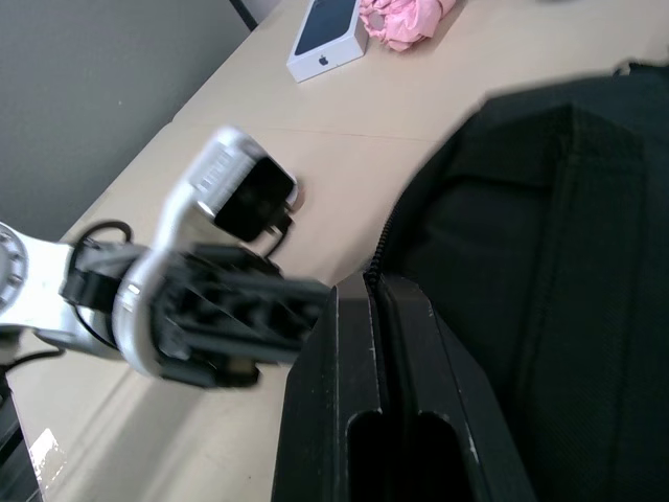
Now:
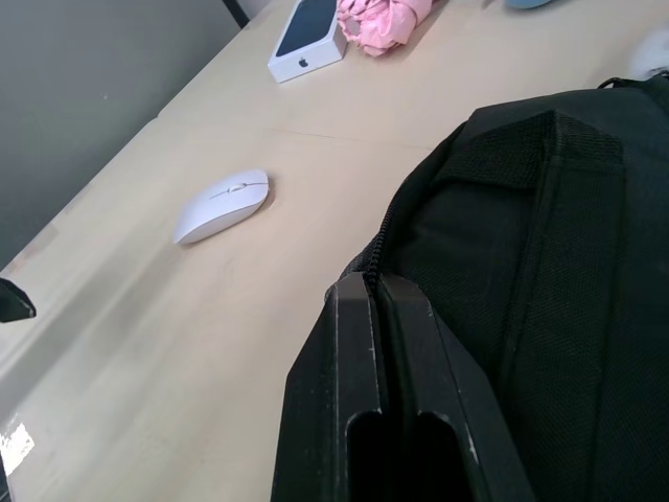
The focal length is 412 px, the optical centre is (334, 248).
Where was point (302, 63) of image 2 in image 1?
[322, 61]
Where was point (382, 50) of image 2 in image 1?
[407, 44]
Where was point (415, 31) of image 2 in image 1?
[440, 24]
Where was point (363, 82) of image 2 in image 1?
[389, 78]
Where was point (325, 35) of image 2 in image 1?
[346, 31]
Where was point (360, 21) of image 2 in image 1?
[384, 15]
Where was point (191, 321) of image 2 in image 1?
hidden
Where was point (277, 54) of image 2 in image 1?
[296, 53]
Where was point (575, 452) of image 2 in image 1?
on the gripper
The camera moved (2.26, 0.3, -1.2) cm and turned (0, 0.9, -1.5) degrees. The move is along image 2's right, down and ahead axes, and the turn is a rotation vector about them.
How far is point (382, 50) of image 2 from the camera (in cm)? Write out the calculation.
Same point in image 1: (407, 44)
Lens distortion: small
Without the rotation = (407, 44) rotated by (0, -0.9, 1.5) degrees = (406, 46)
Shift in x = 406 − 382 = 24 px
Pixels from centre = 406 − 334 = 72 px
Depth = (focal length × move right − pixels from centre × move ahead) ÷ shift = (412 × 2.26 − 72 × (-1.2)) ÷ 24 = (931.12 − (-86.4)) ÷ 24 = 1017.52 ÷ 24 = 42.4 cm
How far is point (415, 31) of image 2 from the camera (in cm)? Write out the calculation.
Same point in image 1: (440, 24)
Lens distortion: small
Without the rotation = (440, 24) rotated by (0, -0.9, 1.5) degrees = (439, 28)
Shift in x = 439 − 415 = 24 px
Pixels from centre = 439 − 334 = 105 px
Depth = (focal length × move right − pixels from centre × move ahead) ÷ shift = (412 × 2.26 − 105 × (-1.2)) ÷ 24 = (931.12 − (-126)) ÷ 24 = 1057.12 ÷ 24 = 44.0 cm
